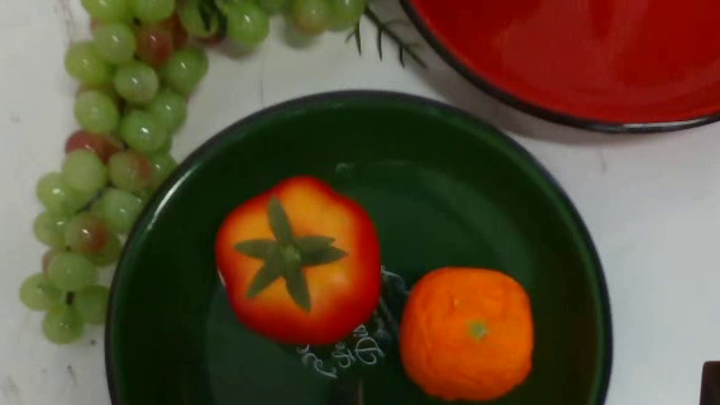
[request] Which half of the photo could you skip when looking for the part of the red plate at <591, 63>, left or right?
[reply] left
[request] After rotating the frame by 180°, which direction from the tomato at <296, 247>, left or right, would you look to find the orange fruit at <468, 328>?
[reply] left
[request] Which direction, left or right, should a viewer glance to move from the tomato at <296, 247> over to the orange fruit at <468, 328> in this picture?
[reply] right
